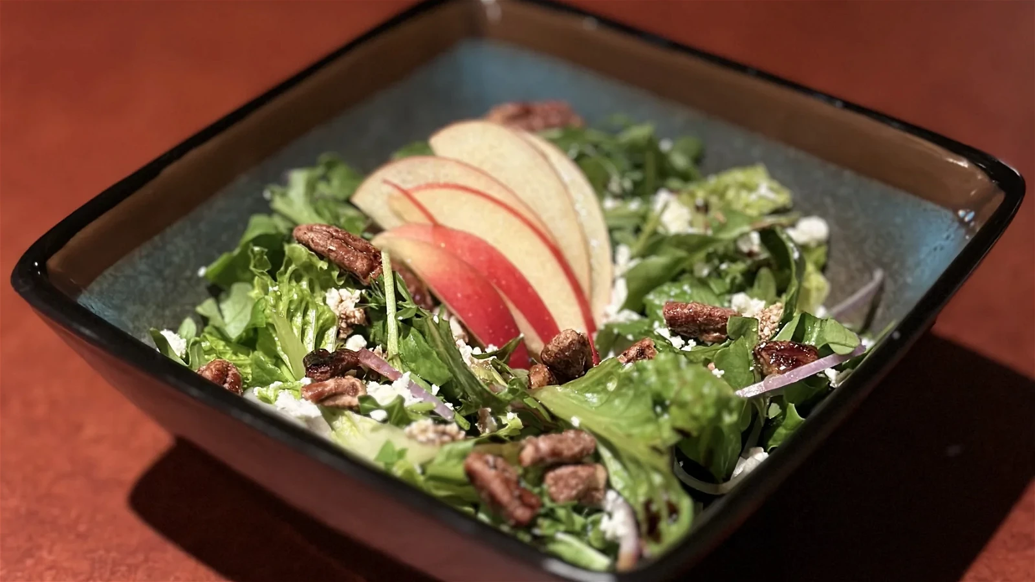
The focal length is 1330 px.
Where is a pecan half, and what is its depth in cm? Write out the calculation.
Position in the image: (535, 115)
Opposite edges: (486, 114), (581, 117)
Size in the image = √((581 − 486)² + (117 − 114)²) = 95 px
Physical size ≈ 2.8 cm
Distance from the camera = focal length × physical size / size in the image = 1330 × 2.8 / 95 = 39.2 cm
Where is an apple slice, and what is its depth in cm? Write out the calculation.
Position in the image: (506, 244)
Opposite edges: (398, 189), (595, 326)
Size in the image = √((595 − 398)² + (326 − 189)²) = 240 px
Physical size ≈ 5.8 cm
Distance from the camera = focal length × physical size / size in the image = 1330 × 5.8 / 240 = 32.1 cm
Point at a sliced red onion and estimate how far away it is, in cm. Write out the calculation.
Position in the image: (798, 373)
Opposite edges: (737, 394), (865, 348)
Size in the image = √((865 − 737)² + (394 − 348)²) = 136 px
Physical size ≈ 2.9 cm
Distance from the camera = focal length × physical size / size in the image = 1330 × 2.9 / 136 = 28.4 cm
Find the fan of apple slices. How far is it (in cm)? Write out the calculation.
Position in the image: (497, 232)
Opposite edges: (391, 161), (605, 306)
Size in the image = √((605 − 391)² + (306 − 161)²) = 258 px
Physical size ≈ 6.4 cm
Distance from the camera = focal length × physical size / size in the image = 1330 × 6.4 / 258 = 33.0 cm
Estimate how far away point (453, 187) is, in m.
0.330
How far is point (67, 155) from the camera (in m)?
0.418
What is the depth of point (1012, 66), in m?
0.446
